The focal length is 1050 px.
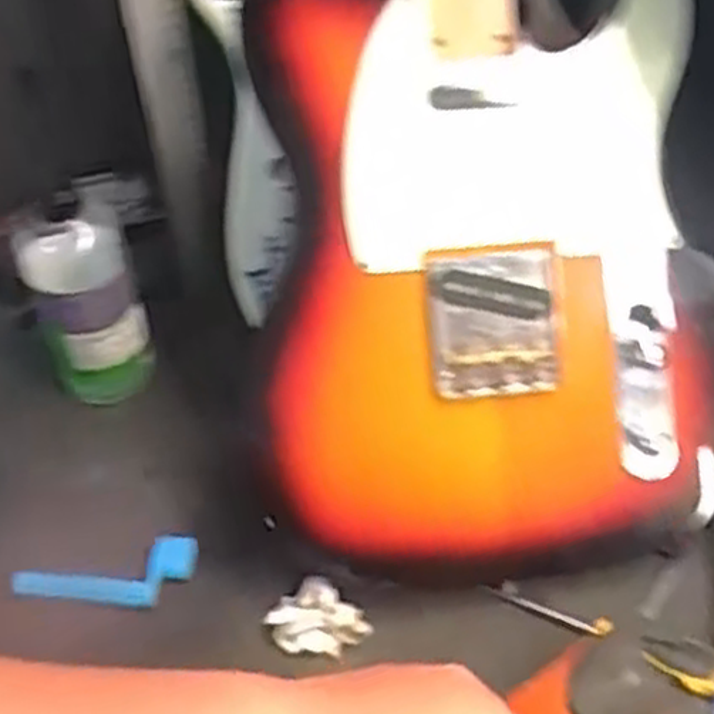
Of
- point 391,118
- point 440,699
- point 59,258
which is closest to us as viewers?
point 440,699

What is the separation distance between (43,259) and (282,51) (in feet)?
0.679

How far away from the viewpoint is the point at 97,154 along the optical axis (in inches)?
27.90

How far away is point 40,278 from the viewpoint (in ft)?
2.258

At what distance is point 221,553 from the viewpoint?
79.9cm

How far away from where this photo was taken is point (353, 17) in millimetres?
609

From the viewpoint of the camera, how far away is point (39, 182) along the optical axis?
76.5 centimetres

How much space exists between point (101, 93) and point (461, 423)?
292mm

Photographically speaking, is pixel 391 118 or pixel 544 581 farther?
pixel 544 581

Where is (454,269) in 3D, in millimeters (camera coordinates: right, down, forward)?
(58, -52, 626)

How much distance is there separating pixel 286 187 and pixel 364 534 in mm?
231

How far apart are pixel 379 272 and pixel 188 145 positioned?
0.190m

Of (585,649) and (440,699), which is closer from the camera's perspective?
(440,699)

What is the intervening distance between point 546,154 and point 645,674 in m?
0.311

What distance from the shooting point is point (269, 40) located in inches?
24.08

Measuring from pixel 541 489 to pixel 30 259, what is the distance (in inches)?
14.01

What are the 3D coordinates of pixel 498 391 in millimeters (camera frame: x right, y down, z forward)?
(87, 21, 642)

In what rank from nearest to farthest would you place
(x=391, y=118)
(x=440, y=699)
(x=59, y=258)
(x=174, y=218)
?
(x=440, y=699) < (x=391, y=118) < (x=59, y=258) < (x=174, y=218)

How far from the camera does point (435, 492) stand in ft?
2.145

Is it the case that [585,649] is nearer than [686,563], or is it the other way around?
[585,649]

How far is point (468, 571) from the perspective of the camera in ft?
2.224

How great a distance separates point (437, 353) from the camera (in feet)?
2.097

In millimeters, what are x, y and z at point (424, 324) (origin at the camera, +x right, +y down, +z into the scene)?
(41, -19, 635)
